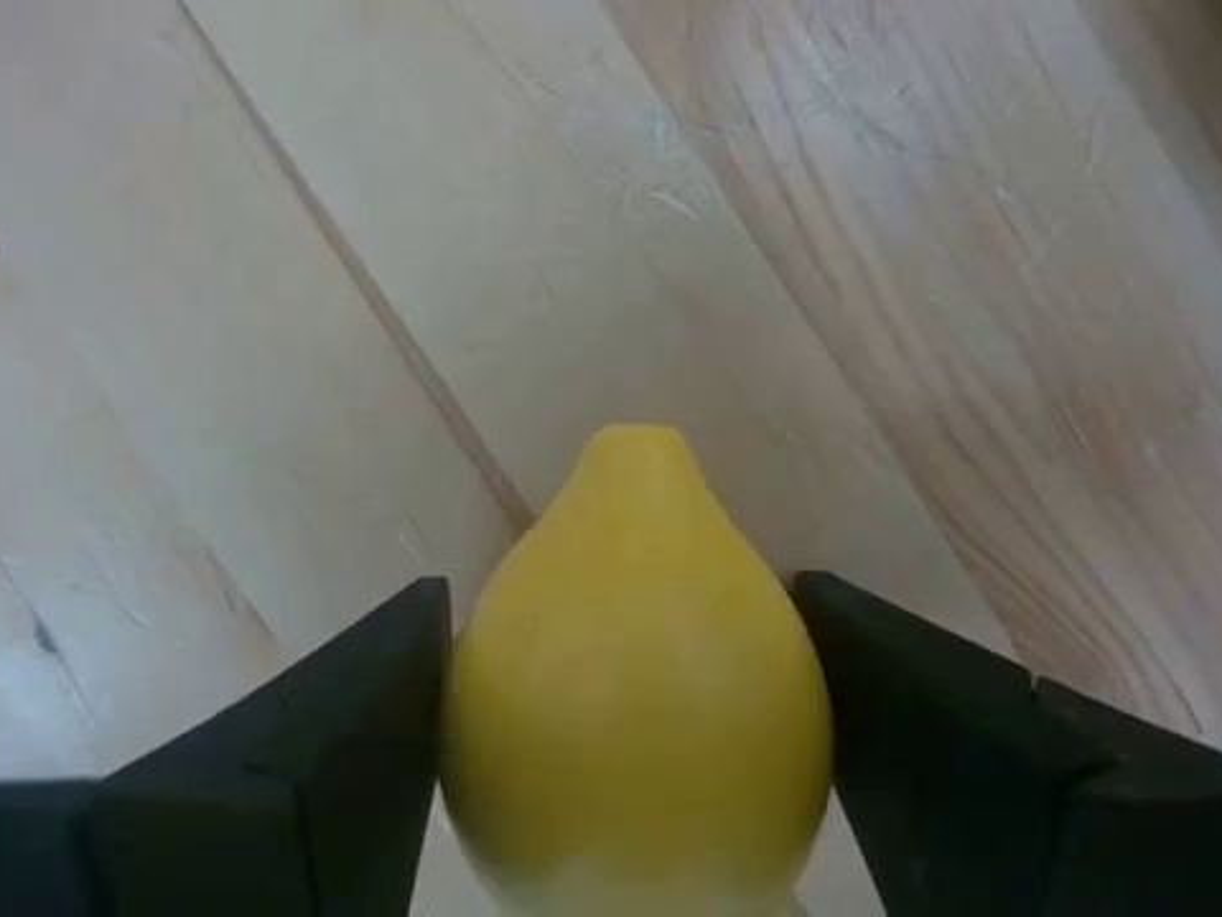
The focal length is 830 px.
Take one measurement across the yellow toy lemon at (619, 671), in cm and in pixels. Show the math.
Actual size ≈ 3.7 cm
Opposite edges: (451, 671), (818, 671)
Size in the image = 818 − 451 = 367 px
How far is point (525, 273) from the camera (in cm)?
10.7
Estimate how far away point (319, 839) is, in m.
0.062
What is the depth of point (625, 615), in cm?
7.9
